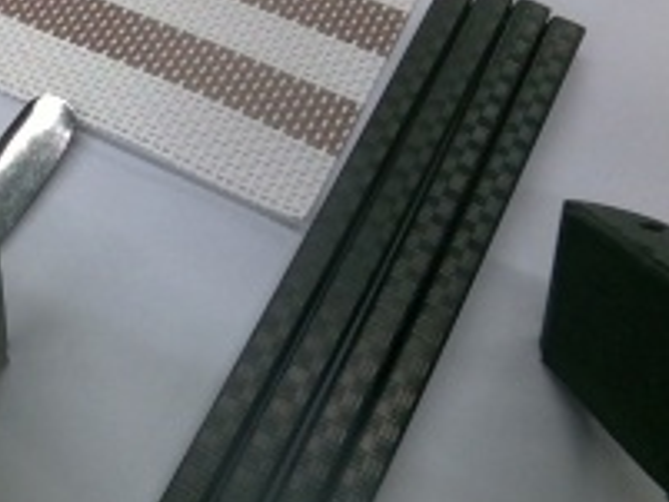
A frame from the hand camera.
Seen from the camera, the chopsticks located at (371, 300) lies at a depth of 103 millimeters.
Measured from the camera, point (154, 374) is 99 millimeters away.
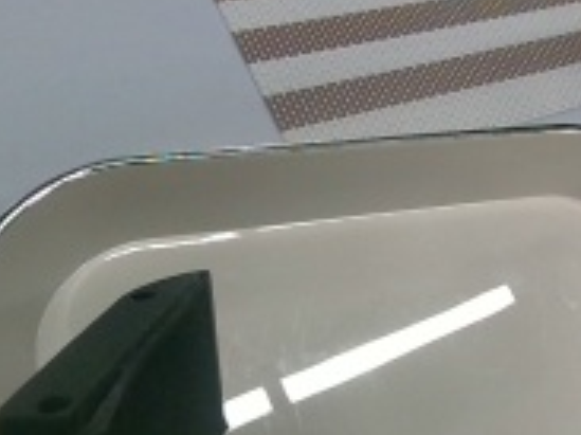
Seen from the camera, point (249, 134) lies at a depth of 173 millimeters.
Measured from the camera, the shiny rectangular tray located at (369, 252) is 155 millimeters away.
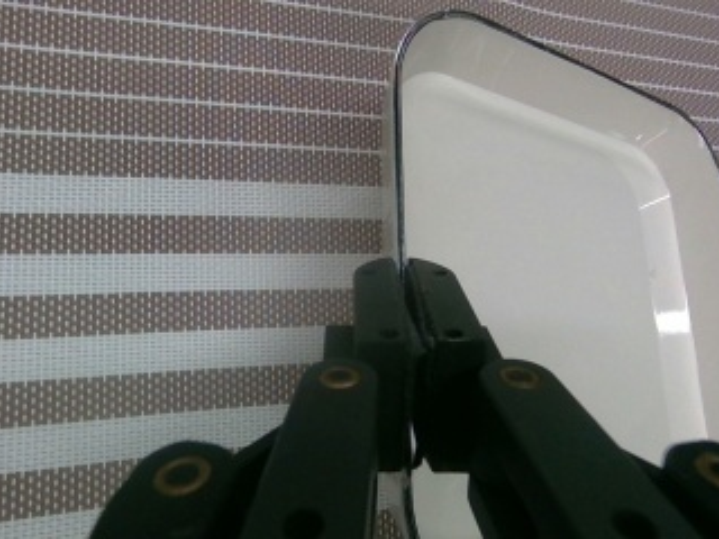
Seen from the camera, the plate located at (551, 245) lies at a depth of 185 millimeters.
Measured from the camera, point (630, 28) is 208 millimeters away.
